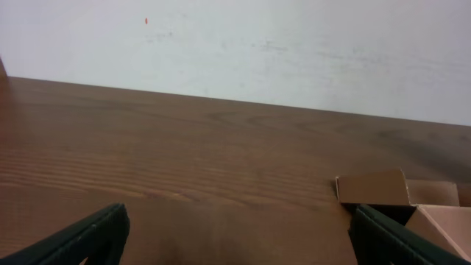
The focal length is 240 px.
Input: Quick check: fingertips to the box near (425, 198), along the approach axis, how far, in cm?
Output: About 18.8 cm
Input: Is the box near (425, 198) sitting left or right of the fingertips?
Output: Right
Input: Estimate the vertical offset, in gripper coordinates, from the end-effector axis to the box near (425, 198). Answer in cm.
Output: 15.8 cm down
